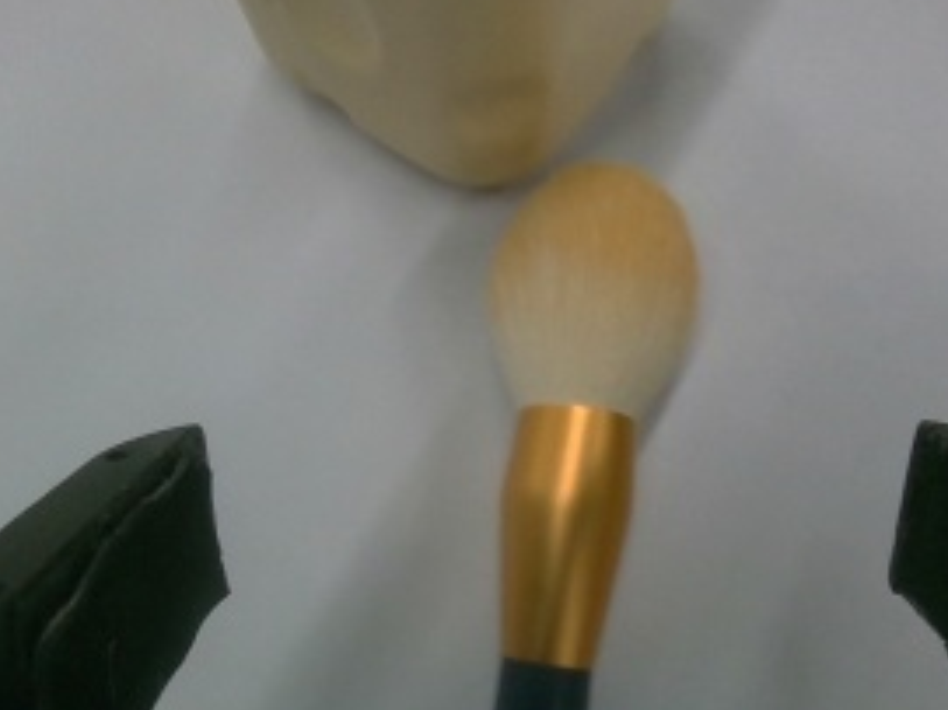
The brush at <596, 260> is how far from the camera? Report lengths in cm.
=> ~13.3 centimeters
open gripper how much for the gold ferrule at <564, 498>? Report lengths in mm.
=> ~21 millimeters
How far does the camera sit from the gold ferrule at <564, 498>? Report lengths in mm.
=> ~133 millimeters
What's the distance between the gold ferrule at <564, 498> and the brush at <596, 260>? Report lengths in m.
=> ~0.042 meters
